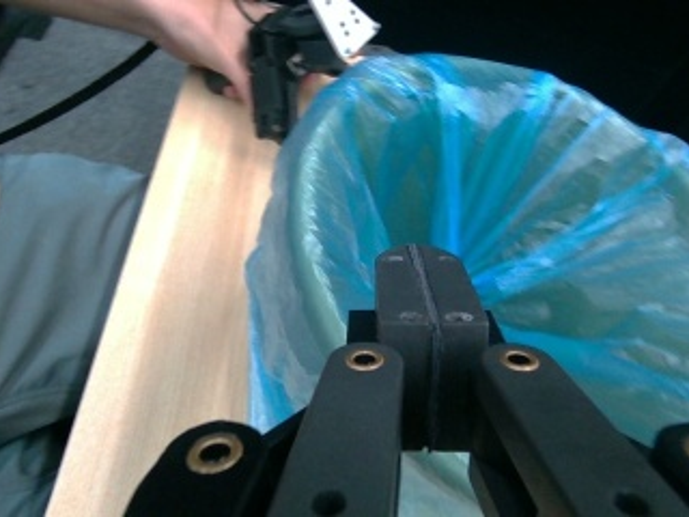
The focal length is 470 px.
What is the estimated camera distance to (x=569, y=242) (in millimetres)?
238

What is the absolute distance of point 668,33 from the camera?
112.1cm

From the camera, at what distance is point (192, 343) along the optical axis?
13.01 inches

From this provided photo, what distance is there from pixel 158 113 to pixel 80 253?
955mm

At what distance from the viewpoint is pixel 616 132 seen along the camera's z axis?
22.9cm

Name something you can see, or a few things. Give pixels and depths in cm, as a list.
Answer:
- blue bag [569, 216]: 24.1 cm

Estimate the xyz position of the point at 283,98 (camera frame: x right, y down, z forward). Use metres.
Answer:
(-0.048, -0.128, 0.376)

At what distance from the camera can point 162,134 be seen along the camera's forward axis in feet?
4.057

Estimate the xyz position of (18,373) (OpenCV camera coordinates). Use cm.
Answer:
(-25.6, 9.1, 38.3)

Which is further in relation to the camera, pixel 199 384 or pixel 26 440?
pixel 26 440

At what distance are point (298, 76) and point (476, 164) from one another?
0.213m

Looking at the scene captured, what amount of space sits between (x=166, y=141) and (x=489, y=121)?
294mm

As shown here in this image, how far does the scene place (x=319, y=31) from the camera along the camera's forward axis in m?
0.353

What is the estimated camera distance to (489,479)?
70mm

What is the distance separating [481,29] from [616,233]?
1101mm

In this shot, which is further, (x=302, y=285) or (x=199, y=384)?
(x=199, y=384)

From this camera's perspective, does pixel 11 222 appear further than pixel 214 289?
Yes

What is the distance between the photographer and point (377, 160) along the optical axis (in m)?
0.213
